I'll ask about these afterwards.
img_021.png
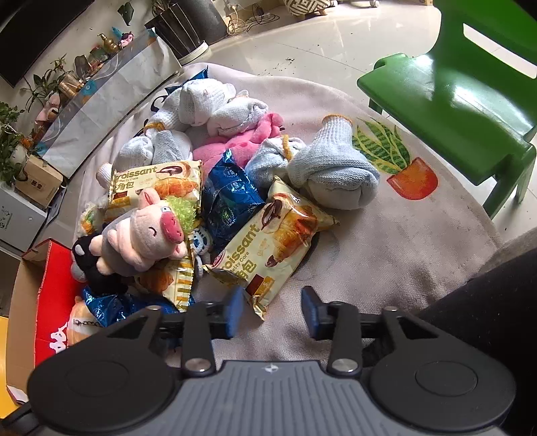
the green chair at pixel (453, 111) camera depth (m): 0.246
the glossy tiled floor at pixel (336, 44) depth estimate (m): 0.853
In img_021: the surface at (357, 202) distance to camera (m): 0.217
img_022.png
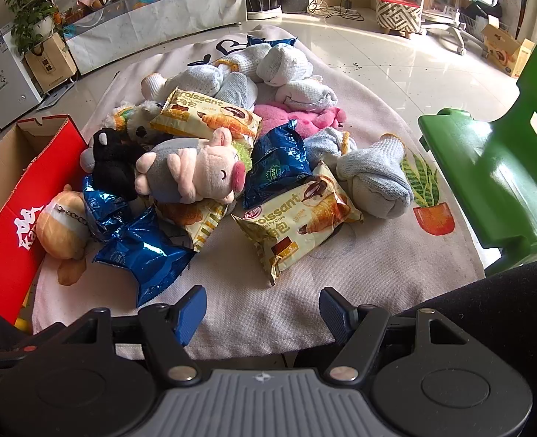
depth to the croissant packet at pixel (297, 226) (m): 0.253
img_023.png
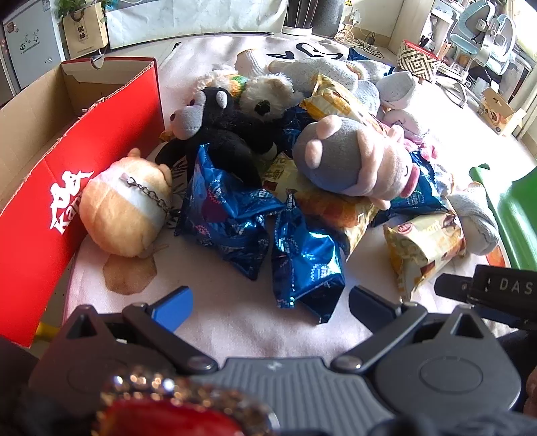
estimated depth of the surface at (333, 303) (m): 0.195
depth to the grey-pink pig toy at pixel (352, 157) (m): 0.166
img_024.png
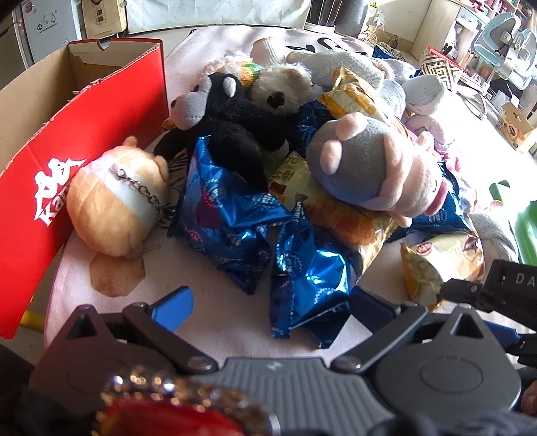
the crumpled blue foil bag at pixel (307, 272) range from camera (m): 0.142
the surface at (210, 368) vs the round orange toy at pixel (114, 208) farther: round orange toy at pixel (114, 208)
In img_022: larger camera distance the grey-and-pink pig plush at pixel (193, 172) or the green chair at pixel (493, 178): green chair
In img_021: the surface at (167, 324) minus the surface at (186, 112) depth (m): -0.202
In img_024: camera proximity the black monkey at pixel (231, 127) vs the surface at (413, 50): black monkey at pixel (231, 127)
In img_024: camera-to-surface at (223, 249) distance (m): 0.154
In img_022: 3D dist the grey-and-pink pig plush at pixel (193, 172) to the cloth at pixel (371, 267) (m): 0.195
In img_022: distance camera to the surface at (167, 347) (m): 0.065
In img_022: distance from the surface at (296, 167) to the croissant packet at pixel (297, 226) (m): 0.062
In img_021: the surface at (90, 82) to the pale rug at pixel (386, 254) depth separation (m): 0.858
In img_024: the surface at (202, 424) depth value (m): 0.038
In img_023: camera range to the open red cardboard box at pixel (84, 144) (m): 0.159
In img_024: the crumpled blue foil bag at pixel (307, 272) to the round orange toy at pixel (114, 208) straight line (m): 0.141
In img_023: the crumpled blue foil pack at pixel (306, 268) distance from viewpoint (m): 0.165
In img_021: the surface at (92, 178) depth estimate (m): 0.484
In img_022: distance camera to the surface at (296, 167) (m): 0.273
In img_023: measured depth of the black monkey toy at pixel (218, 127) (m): 0.201
